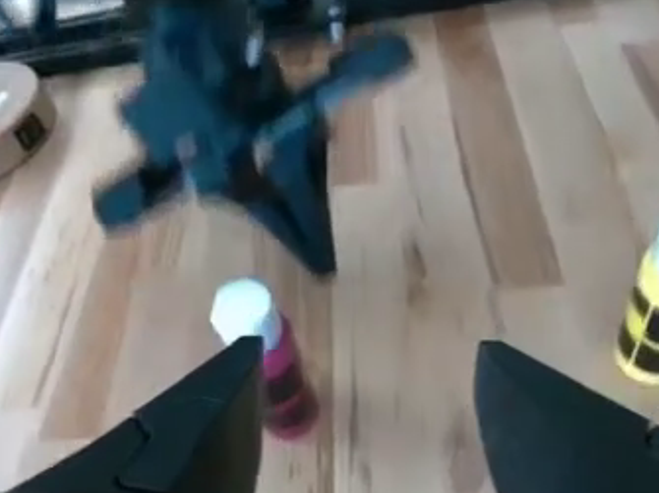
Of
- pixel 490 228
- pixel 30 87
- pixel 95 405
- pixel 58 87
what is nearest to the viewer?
pixel 95 405

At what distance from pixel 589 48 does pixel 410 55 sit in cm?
26.7

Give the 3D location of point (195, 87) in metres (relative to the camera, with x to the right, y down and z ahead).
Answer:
(-0.056, -0.067, 0.268)

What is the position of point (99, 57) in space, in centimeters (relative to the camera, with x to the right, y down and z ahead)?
(-21.7, -17.8, 60.0)

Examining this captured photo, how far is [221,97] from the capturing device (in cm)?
28.5

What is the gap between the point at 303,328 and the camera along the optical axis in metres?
0.37

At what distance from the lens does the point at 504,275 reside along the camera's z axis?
370 millimetres

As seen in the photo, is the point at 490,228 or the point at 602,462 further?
the point at 490,228

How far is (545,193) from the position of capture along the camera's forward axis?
405 mm

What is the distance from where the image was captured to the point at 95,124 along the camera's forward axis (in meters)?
0.55

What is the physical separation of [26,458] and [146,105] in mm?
213

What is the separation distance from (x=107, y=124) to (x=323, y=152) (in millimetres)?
278

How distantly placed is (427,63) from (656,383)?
30.9 cm

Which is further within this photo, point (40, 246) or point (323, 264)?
point (40, 246)

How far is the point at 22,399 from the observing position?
1.220ft

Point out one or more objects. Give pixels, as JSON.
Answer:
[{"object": "magenta bottle", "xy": [274, 366]}]

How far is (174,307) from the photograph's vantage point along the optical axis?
15.65 inches

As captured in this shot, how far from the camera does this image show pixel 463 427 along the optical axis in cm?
31.5
